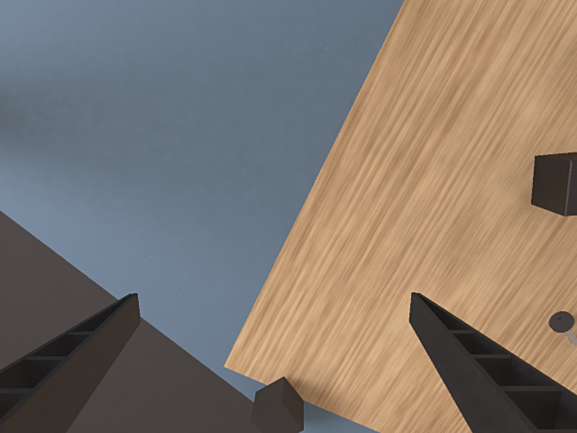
Question: Advance the TCP 9 cm along its approach direction: would it remain short of the key? Answer yes or no.
Answer: Yes.

Question: Give the depth of the block at pixel <555, 183> relative to the camera. Use cm. No need to be exact. Digits only.
Answer: 29

Question: Is the cube at pixel <278, 409> less than 10 cm from where the fingers end? Answer yes or no.
Answer: No.

Question: If I'm the end effector, what's the offset to pixel <132, 115> from my fingertips in cm? No need to be exact. Digits only. Count right and up and forward as positive.
Answer: (-14, +8, +21)

